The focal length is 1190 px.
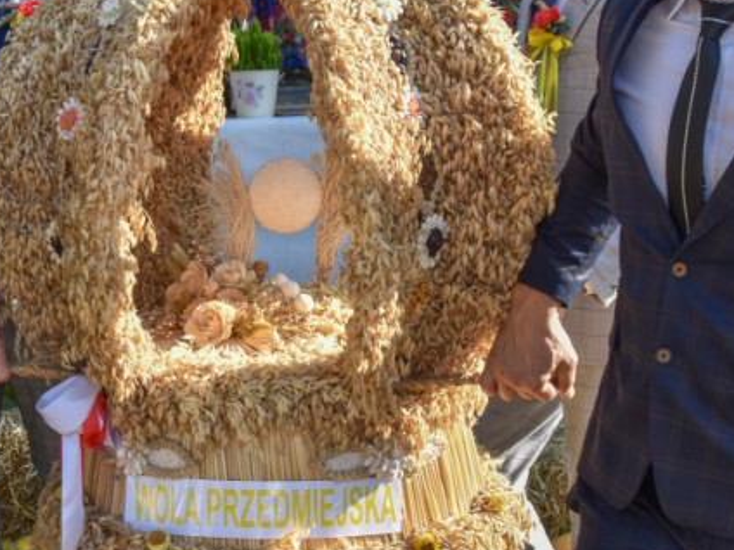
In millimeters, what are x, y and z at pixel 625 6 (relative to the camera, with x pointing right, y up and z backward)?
(495, 523, -2388)

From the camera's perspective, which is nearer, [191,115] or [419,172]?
[419,172]

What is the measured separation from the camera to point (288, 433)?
2355 millimetres

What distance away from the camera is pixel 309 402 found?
2.35m

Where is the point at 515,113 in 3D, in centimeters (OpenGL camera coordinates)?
(29, 32, -240)

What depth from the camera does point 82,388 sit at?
2314mm

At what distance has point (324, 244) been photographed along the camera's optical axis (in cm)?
329

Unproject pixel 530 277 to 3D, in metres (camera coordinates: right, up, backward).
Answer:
(0.32, 0.00, -2.46)

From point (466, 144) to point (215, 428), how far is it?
75 centimetres

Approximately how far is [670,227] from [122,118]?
101 centimetres

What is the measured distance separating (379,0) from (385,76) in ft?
0.61

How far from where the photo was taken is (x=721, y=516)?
83.2 inches

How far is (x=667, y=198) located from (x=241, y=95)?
124 inches

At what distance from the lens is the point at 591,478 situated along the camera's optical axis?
2352mm

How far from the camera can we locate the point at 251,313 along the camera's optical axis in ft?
9.44

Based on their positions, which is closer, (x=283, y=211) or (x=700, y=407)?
(x=700, y=407)

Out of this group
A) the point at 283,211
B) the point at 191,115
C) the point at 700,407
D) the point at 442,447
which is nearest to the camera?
the point at 700,407

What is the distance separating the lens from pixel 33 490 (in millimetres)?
4313

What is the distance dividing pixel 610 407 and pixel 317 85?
0.82 m

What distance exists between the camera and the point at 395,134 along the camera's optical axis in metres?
2.32

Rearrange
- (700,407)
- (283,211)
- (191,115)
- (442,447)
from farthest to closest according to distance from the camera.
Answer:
(283,211), (191,115), (442,447), (700,407)

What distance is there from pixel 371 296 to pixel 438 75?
49cm

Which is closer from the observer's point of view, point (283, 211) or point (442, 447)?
point (442, 447)
